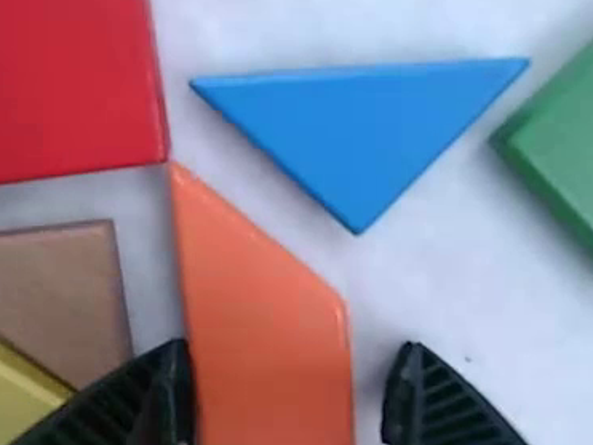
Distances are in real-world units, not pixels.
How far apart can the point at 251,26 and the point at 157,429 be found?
64mm

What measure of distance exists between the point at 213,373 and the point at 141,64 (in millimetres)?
52

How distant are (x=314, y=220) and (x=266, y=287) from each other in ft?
0.05

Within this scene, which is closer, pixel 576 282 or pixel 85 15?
pixel 85 15

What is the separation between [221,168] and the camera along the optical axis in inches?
4.69

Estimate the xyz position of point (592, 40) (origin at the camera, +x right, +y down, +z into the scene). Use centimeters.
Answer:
(4.2, -2.6, 11.1)

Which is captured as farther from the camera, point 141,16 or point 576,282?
point 576,282

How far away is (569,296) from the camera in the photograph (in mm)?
128

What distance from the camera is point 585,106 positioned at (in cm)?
10.8

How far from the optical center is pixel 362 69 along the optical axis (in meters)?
0.11

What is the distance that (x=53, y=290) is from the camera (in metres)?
0.11

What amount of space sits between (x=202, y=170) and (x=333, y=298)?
0.098 ft

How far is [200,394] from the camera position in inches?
4.78

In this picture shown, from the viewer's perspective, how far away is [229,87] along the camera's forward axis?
0.11 m

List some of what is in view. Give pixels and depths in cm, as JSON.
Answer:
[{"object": "orange parallelogram", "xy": [262, 316], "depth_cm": 11.8}, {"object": "light blue triangle", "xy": [358, 132], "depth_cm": 10.9}, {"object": "brown triangle", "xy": [39, 293], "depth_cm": 11.1}]

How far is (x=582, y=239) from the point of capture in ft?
0.38

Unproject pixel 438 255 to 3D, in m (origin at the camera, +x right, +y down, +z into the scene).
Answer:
(0.024, 0.006, 0.125)
